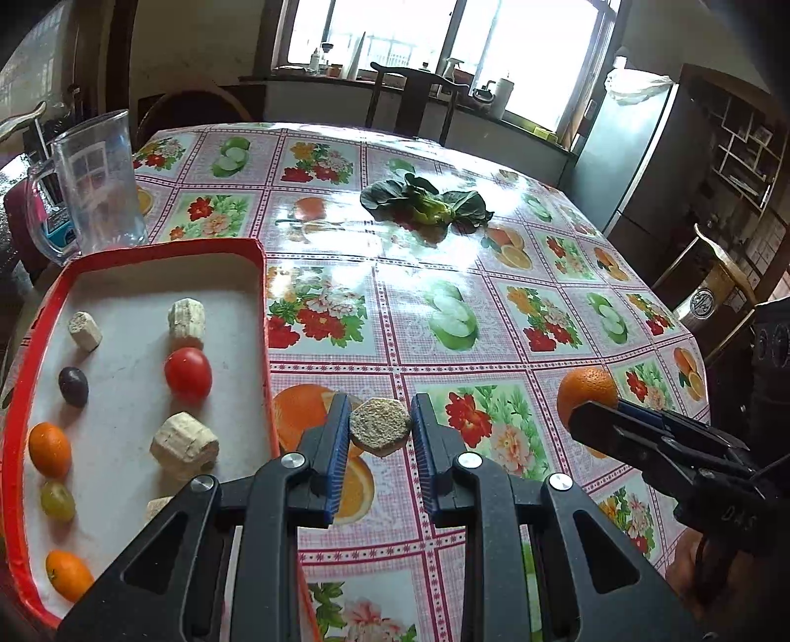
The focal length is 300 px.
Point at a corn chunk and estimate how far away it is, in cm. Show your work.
Location: (379, 427)
Opposite edges: (381, 397), (381, 458)
Apparent size = 458 − 397 = 61 px
Real size ≈ 2.4 cm
Depth = focal length × real size ÷ apparent size = 300 × 2.4 ÷ 61 = 11.8 cm
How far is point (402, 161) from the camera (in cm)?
42.2
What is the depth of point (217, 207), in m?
0.298
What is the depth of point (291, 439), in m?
0.166
